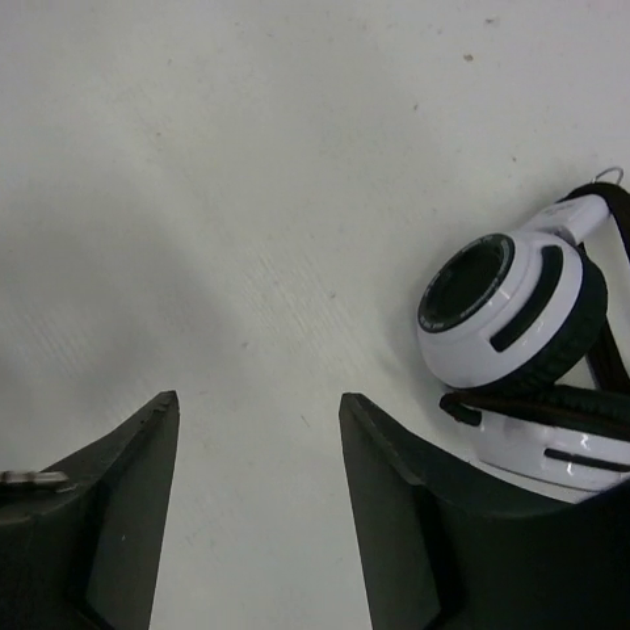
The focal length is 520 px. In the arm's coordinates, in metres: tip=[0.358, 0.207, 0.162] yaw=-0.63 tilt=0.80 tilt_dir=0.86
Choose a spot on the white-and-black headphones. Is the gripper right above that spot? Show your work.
White-and-black headphones: pixel (513, 309)
Spot straight below the gripper: (238, 342)
Error right in the image ~ 0.128 m
Error up in the image ~ 0.021 m
Image right, in the arm's axes = (cos(yaw), sin(yaw)) = (cos(-0.63), sin(-0.63)) = (0.808, -0.589)
Image up, in the arm's axes = (-sin(yaw), cos(yaw)) = (0.589, 0.808)
Move = error right * image right + error up * image up = 0.128 * (0.808, -0.589) + 0.021 * (0.589, 0.808) = (0.116, -0.058) m
Goal = tip + move = (0.358, 0.207) + (0.116, -0.058) = (0.474, 0.149) m
Distance to move = sqrt(0.116**2 + (-0.058)**2) = 0.130 m
Lined up (within 0.02 m)? 0.130 >= 0.02, so no
